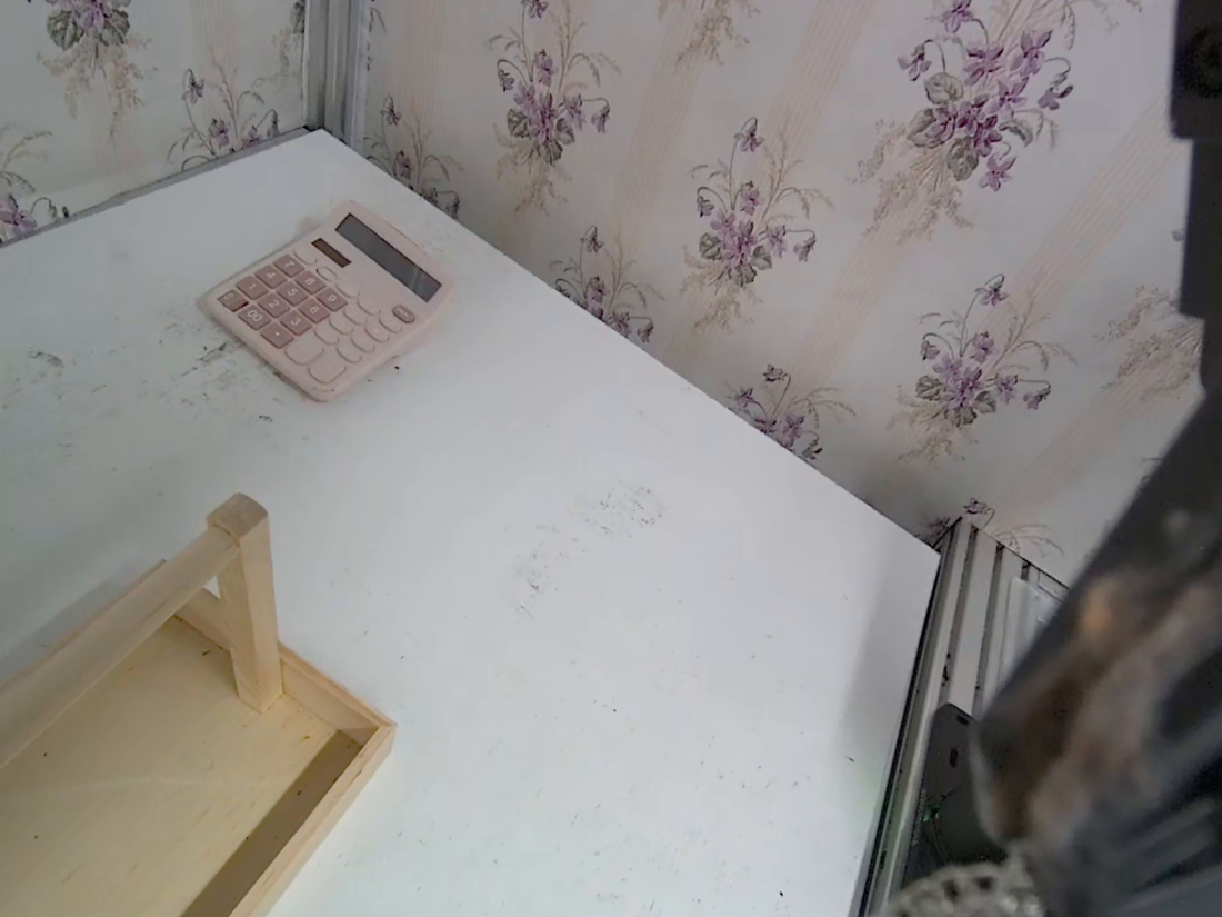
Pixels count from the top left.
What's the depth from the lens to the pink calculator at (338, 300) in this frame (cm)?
56.8
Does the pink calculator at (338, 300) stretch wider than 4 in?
yes
